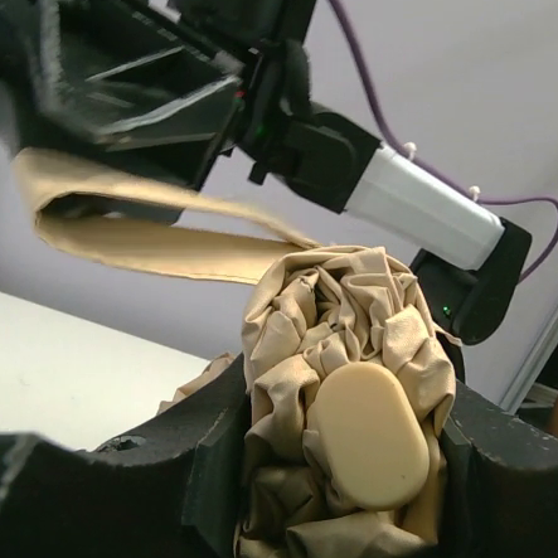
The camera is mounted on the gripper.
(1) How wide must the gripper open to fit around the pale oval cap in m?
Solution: 0.016 meters
